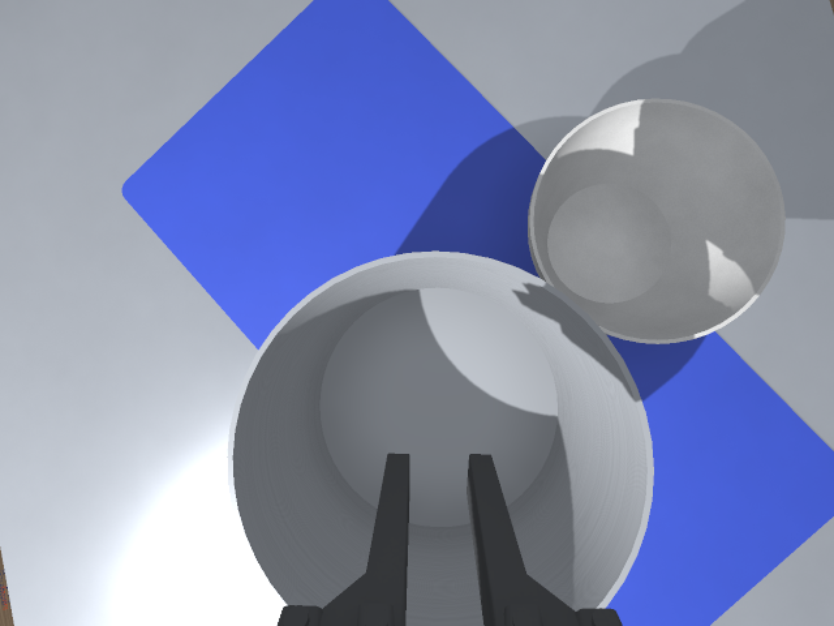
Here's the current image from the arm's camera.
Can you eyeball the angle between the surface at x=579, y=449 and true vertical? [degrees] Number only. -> 1
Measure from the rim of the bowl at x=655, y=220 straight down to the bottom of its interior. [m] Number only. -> 0.051
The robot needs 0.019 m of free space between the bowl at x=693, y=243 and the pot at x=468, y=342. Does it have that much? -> no
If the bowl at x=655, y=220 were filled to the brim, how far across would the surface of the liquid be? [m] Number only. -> 0.111
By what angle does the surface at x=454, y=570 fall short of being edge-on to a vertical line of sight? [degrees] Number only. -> 1
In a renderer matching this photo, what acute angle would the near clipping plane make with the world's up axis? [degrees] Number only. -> 86
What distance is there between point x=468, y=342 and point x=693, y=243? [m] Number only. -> 0.138
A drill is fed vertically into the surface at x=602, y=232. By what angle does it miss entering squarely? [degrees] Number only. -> 0
